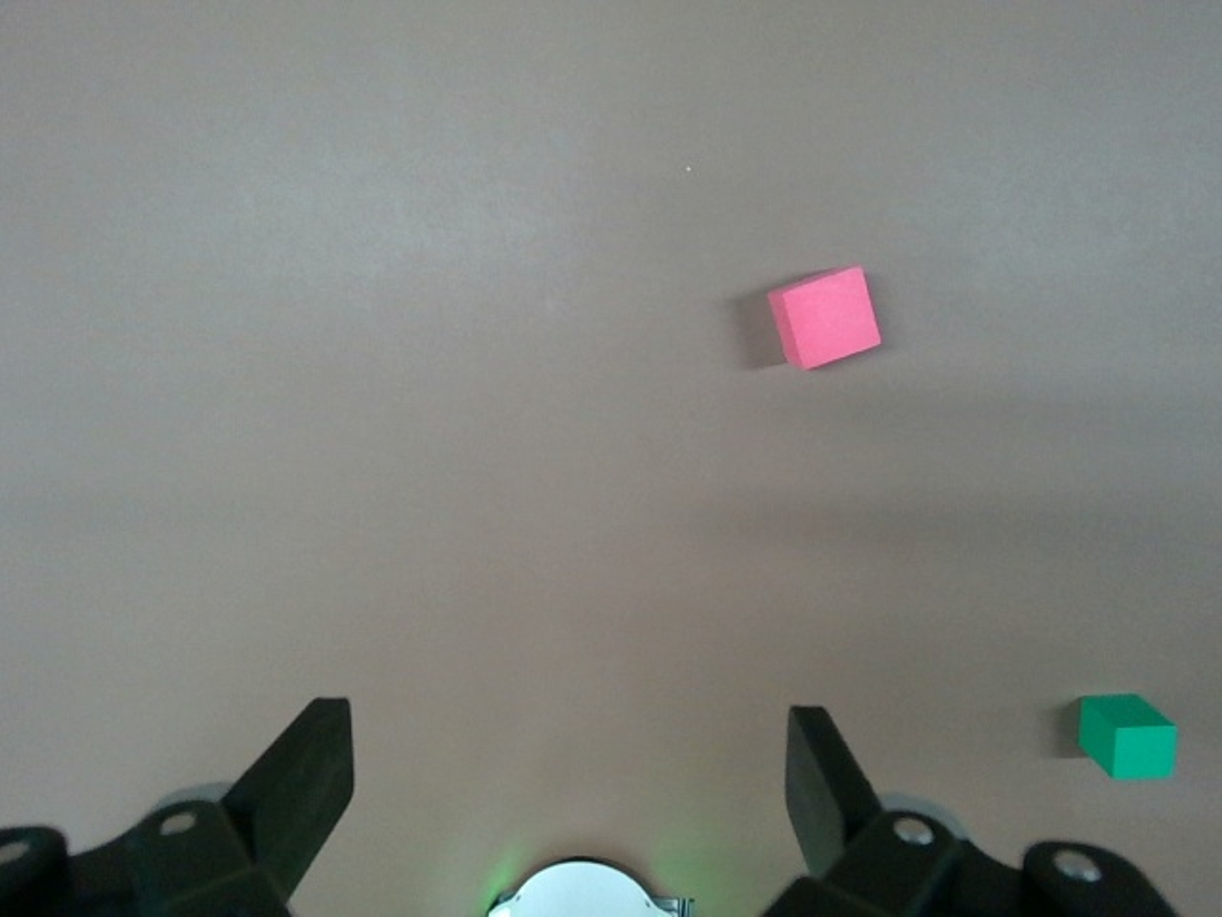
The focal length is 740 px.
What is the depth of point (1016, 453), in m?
0.613
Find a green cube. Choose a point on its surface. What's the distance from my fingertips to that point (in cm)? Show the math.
Where the fingertips would meet: at (570, 746), depth ≈ 16.4 cm
Green cube: at (1127, 736), depth ≈ 61.2 cm
Forward = object depth - fingertip depth = 61.2 - 16.4 = 44.8 cm
Right of the fingertips ≈ 43.6 cm
Down from the fingertips ≈ 16.3 cm
Straight-line distance = √(forward² + right² + down²) = √(44.8² + 43.6² + 16.3²) = 64.6 cm
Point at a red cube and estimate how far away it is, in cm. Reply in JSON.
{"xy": [825, 316], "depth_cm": 53.7}
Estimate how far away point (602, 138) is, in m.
0.567
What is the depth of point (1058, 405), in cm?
60.3
